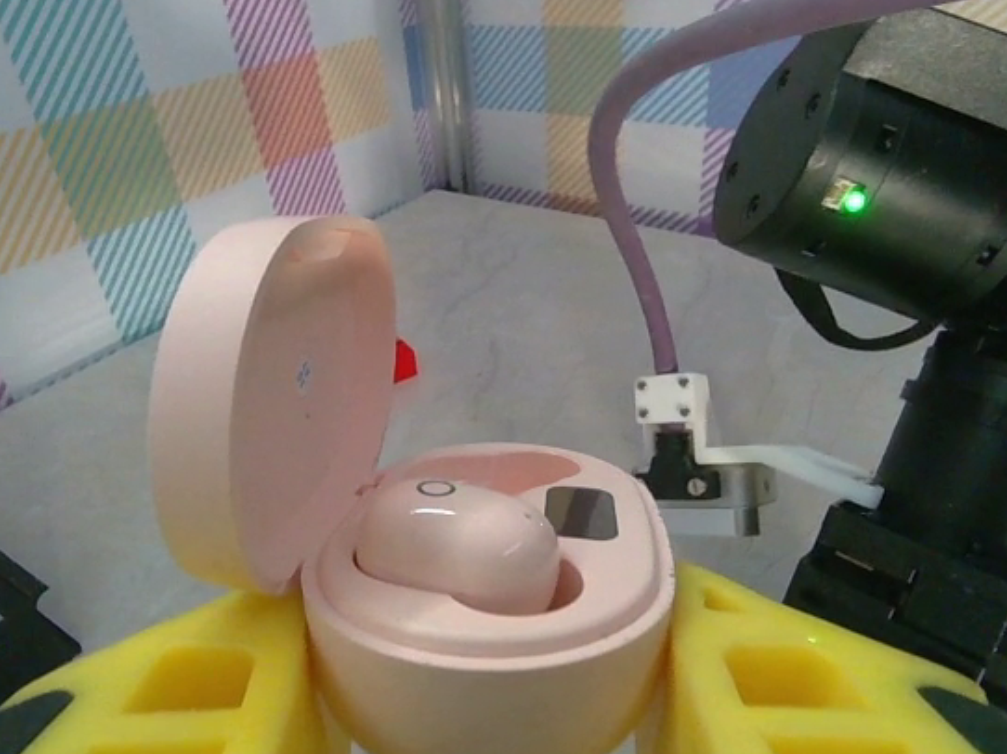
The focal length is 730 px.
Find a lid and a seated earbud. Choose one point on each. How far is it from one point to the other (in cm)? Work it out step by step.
Lid: pixel (272, 403), depth ≈ 7.4 cm
Seated earbud: pixel (454, 550), depth ≈ 6.8 cm
Difference in the image plane ≈ 2.3 cm
Depth difference = 7.4 - 6.8 = 0.6 cm
Total distance = sqrt(difference in the image plane^2 + depth difference^2) = sqrt(2.3^2 + 0.6^2) = 2.4 cm
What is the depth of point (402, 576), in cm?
6.9
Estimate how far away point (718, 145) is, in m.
0.69
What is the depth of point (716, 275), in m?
0.59
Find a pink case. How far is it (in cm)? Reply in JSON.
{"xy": [498, 632], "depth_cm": 6.1}
